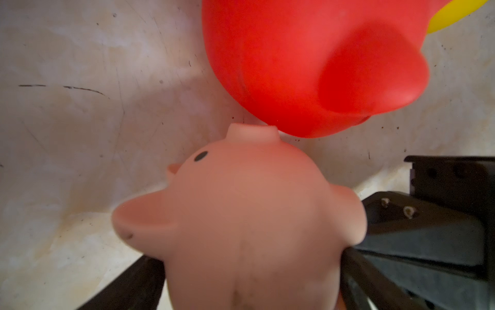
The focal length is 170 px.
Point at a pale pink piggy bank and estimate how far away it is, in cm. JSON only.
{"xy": [250, 227], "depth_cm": 6.5}
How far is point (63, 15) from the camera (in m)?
0.116
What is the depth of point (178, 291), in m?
0.070
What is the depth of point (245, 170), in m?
0.073
